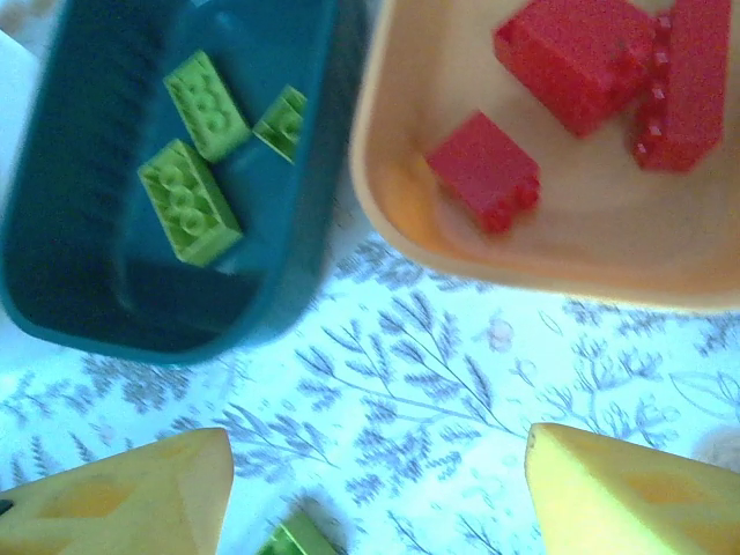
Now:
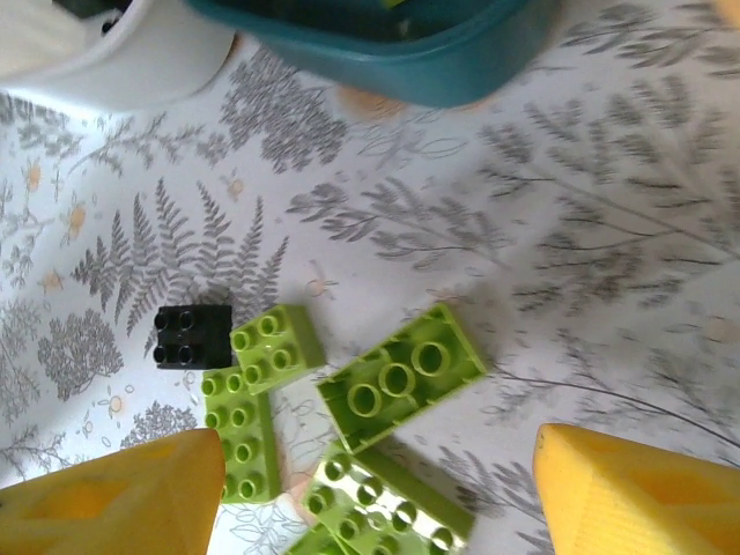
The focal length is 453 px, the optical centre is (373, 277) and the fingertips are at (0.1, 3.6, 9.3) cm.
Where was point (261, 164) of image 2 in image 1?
[126, 408]
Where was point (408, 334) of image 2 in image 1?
[272, 546]
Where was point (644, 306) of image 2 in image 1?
[441, 480]
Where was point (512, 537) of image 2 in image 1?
out of view
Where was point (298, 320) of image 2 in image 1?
out of view
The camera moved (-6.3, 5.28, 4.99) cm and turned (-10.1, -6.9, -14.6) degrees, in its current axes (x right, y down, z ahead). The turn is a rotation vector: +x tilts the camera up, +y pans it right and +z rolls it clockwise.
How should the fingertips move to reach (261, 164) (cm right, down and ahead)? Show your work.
In image 1: (126, 408)
Lens distortion: small
Without the rotation = (126, 408) rotated by (10.1, 6.9, 14.6) degrees = (184, 267)
Disparity in y = 267 - 164 = 103 px
Pixels from centre = 267 - 277 = -10 px
Depth = (focal length · move down - pixels from centre · move ahead) / disparity = (453 · 5.28 - (-10) · 4.99) / 103 = (2391.84 - (-49.9)) / 103 = 2441.74 / 103 = 23.7 cm
Right of the camera = (x - centre x) · depth / focal length = (261 - 373) · 23.7 / 453 = -5.9 cm
Down from the camera = (y - centre y) · depth / focal length = (164 - 277) · 23.7 / 453 = -5.9 cm
From the fingertips = (right, down, depth) - fingertips = (-5.9, -5.9, 23.7) - (0.1, 3.6, 9.3) = (-6.0, -9.5, 14.4) cm
Between the fingers? no
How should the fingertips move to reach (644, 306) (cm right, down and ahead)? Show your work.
In image 1: (441, 480)
Lens distortion: small
Without the rotation = (441, 480) rotated by (10.1, 6.9, 14.6) degrees = (450, 410)
Disparity in x = 450 - 644 = -194 px
Pixels from centre = 450 - 373 = 77 px
Depth = (focal length · move right - pixels from centre · move ahead) / disparity = (453 · (-6.3) - 77 · 4.99) / (-194) = (-2853.9 - 384.23) / (-194) = -3238.13 / (-194) = 16.7 cm
Right of the camera ≈ 10.2 cm
Down from the camera ≈ 1.1 cm
From the fingertips = (right, down, depth) - fingertips = (10.2, 1.1, 16.7) - (0.1, 3.6, 9.3) = (10.1, -2.5, 7.4) cm
Between the fingers? no
